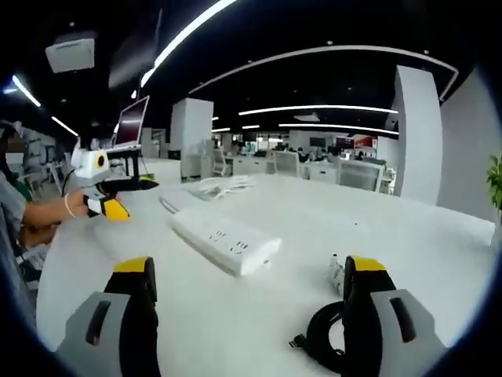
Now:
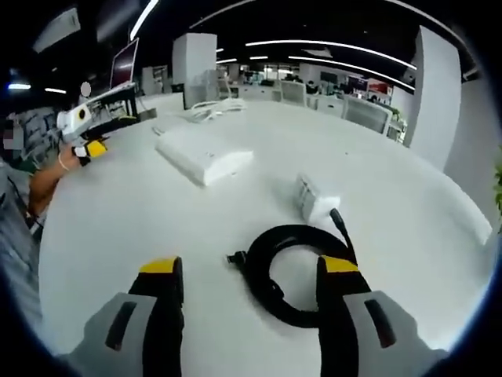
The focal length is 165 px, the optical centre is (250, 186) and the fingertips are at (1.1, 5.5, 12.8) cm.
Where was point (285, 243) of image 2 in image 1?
[335, 318]
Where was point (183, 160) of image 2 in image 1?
[214, 252]
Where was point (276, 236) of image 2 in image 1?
[326, 315]
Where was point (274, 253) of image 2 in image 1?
[329, 327]
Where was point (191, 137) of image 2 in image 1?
[212, 221]
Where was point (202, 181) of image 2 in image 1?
[238, 272]
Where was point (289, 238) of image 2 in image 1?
[337, 314]
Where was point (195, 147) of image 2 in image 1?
[222, 235]
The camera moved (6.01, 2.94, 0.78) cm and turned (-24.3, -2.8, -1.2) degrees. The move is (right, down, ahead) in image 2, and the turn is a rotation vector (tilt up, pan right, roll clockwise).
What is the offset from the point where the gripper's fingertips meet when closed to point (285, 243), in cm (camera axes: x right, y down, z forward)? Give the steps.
Same point in image 1: (335, 318)
Lens distortion: too large to triangulate
Depth ≈ 14.1 cm
Right of the camera ≈ 3.2 cm
Down from the camera ≈ 5.1 cm
Offset = (right, down, depth) - fingertips = (3.2, 5.1, 14.1) - (1.1, 5.5, 12.8) = (2.1, -0.4, 1.3) cm
Would closing now pinch that exact spot? maybe
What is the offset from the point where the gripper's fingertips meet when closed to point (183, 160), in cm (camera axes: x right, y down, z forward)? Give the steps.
Same point in image 1: (214, 252)
Lens distortion: small
Corrected for the turn = (214, 252) rotated by (24.3, 2.8, 1.2) degrees = (224, 178)
Disparity in x = 224 - 183 = 41 px
Pixels from centre = 224 - 250 = -26 px
Depth = (focal length × move right - pixels from centre × move ahead) / disparity = (165 × 6.01 - (-26) × 0.78) / 41 = (991.65 - (-20.28)) / 41 = 1011.93 / 41 = 24.7 cm
Right of the camera ≈ -10.5 cm
Down from the camera ≈ -4.2 cm
Offset = (right, down, depth) - fingertips = (-10.5, -4.2, 24.7) - (1.1, 5.5, 12.8) = (-11.6, -9.7, 11.9) cm
Would closing now pinch that exact spot? no
